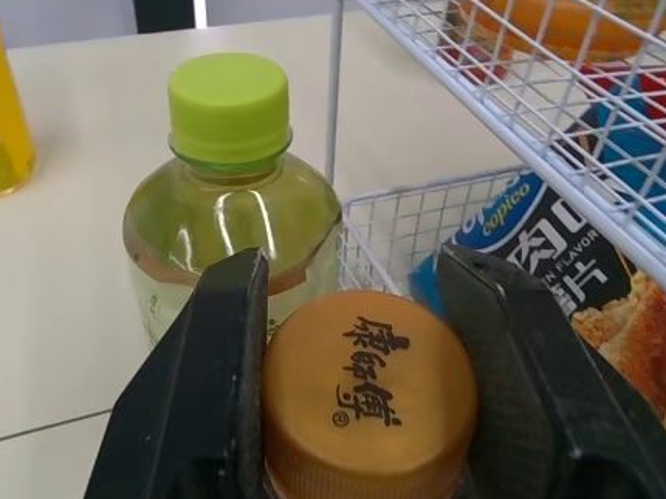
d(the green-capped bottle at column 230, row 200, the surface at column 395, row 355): 0.081 m
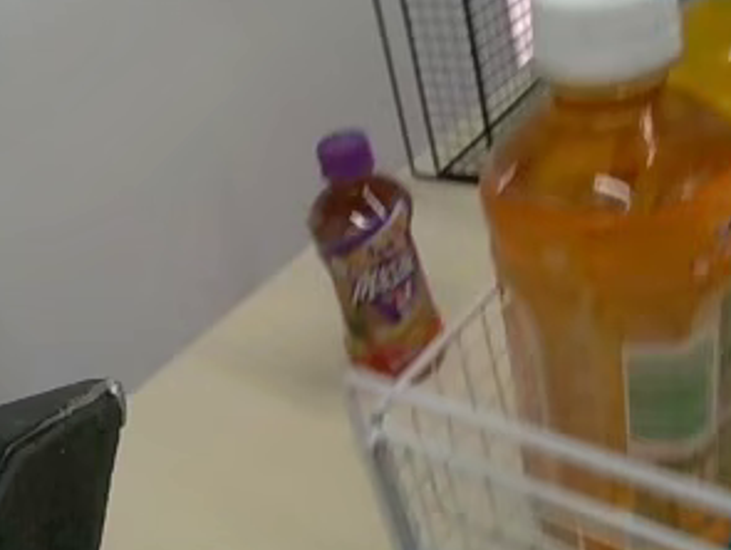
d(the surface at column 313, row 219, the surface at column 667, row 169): 0.348 m
